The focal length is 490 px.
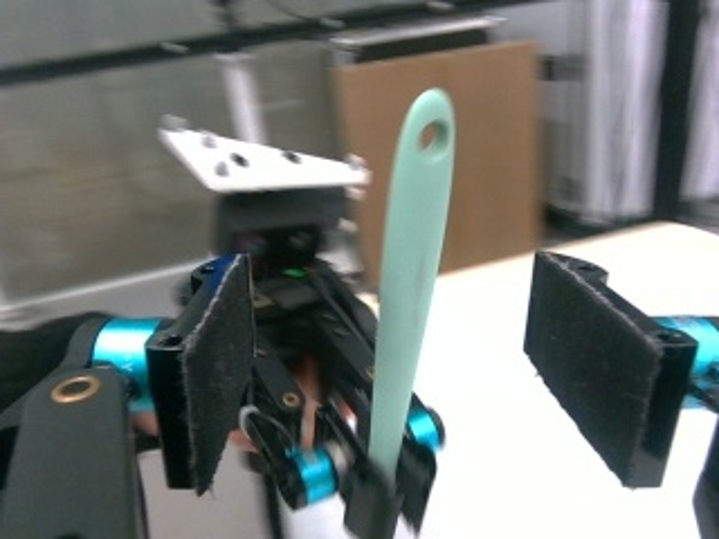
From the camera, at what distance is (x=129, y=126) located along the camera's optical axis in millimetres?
2180

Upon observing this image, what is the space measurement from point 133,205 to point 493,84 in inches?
66.62

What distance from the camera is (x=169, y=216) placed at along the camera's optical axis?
2.360m

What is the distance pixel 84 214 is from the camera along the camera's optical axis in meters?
2.261

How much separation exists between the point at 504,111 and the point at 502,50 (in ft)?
0.677

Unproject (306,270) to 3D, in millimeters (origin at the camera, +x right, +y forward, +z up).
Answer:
(-25, 225, -1)

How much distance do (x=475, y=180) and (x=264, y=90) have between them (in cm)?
104.6

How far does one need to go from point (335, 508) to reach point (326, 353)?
0.164m

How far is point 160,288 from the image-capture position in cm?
230.7

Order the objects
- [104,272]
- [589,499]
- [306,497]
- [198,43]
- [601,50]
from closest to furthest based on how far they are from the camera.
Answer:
[306,497] → [589,499] → [198,43] → [601,50] → [104,272]

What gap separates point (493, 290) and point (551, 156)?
6.034ft

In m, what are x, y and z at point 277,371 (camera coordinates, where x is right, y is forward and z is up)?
(-0.031, 0.184, -0.039)

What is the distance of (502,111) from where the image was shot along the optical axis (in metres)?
1.798

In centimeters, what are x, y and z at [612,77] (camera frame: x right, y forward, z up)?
(91.7, 180.1, 70.0)

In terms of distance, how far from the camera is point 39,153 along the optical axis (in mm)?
2125

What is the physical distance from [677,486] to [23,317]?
2.673 metres

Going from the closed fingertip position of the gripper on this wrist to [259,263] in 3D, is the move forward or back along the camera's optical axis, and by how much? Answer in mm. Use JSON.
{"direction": "forward", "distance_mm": 100}

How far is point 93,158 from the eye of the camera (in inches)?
86.11

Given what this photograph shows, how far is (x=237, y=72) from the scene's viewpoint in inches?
70.17

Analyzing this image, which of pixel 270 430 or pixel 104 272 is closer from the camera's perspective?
pixel 270 430

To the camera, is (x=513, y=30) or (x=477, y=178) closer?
(x=477, y=178)

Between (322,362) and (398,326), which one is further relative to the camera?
(322,362)

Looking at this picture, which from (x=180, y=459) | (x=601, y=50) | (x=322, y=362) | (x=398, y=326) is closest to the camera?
(x=180, y=459)

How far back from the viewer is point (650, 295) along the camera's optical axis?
1.665ft

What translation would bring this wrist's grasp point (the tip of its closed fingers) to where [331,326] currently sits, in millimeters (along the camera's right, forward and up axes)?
(-17, 96, -16)

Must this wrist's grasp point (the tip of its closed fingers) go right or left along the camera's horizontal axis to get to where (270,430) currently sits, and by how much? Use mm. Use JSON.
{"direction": "left", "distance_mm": 34}

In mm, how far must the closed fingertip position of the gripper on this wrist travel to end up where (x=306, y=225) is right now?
103
